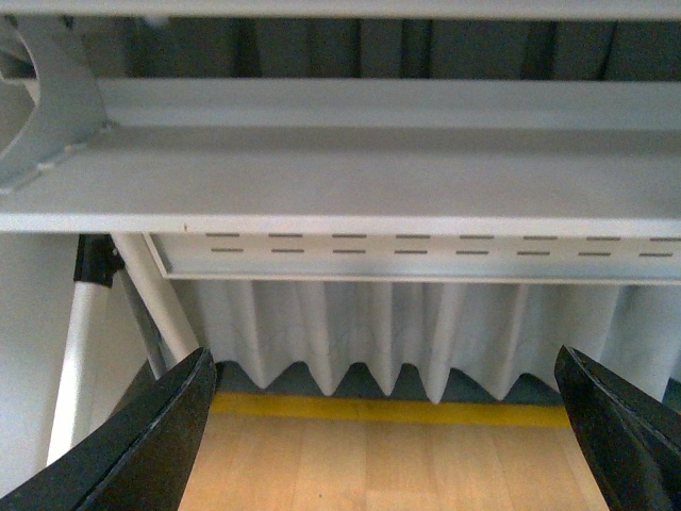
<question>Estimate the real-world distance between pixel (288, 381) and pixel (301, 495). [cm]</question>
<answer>about 19.6 cm</answer>
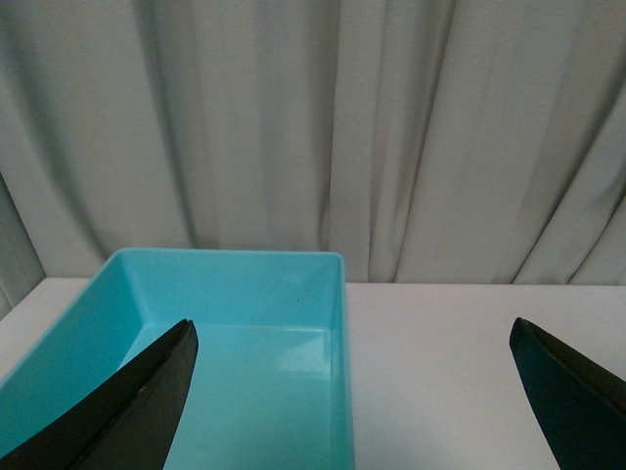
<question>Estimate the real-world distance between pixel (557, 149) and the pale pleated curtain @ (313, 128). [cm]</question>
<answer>about 27.2 cm</answer>
